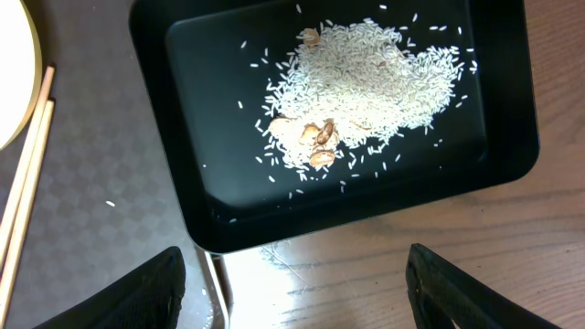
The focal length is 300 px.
Say how far the tool tip is from the black tray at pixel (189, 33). A rough figure will do. Reply in plain English.

The distance separating the black tray from the fingertips is 207 mm.

